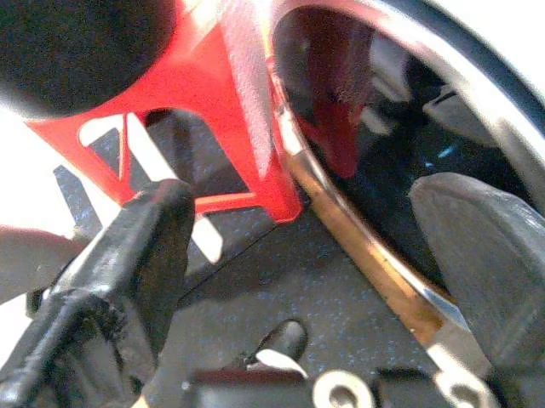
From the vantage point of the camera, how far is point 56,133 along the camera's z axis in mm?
441

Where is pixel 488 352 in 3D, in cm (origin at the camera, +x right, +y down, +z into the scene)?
(4.7, 3.3, 7.5)

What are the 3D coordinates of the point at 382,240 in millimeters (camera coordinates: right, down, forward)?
(169, 62, 530)

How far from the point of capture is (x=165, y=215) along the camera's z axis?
0.07 metres

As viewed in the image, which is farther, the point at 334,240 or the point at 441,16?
the point at 334,240

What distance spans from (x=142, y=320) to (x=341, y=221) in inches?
24.40

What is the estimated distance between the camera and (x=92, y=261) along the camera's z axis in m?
0.06

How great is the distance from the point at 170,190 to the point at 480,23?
0.525 feet

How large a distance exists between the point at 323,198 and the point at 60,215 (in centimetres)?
64.4

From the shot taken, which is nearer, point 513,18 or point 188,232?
point 188,232

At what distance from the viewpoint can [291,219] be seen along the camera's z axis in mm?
677

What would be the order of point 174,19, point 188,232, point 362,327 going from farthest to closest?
point 362,327, point 174,19, point 188,232

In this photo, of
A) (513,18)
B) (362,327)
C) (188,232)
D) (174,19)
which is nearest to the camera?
(188,232)

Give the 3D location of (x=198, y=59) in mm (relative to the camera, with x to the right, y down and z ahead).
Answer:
(-63, -121, 295)

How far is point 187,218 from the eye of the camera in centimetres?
8.6

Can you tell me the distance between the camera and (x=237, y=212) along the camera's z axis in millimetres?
703

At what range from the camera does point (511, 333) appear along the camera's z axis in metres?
0.07

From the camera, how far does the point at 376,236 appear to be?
0.54m

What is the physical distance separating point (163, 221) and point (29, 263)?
0.33 meters

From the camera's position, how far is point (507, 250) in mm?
66

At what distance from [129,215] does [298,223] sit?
2.003 feet

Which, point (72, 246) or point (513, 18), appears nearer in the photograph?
point (513, 18)

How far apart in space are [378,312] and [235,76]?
1.580ft
